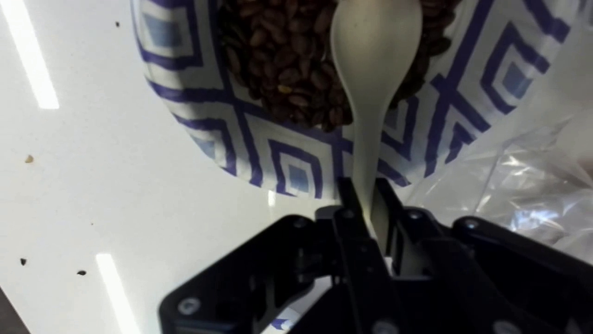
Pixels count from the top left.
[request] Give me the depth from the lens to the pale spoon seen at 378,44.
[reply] 14.1 cm.
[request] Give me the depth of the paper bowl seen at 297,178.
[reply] 16.7 cm.
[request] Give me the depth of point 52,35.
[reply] 14.1 cm.
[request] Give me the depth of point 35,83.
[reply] 15.1 cm.
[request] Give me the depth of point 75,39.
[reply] 14.4 cm.
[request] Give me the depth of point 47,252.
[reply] 20.5 cm.
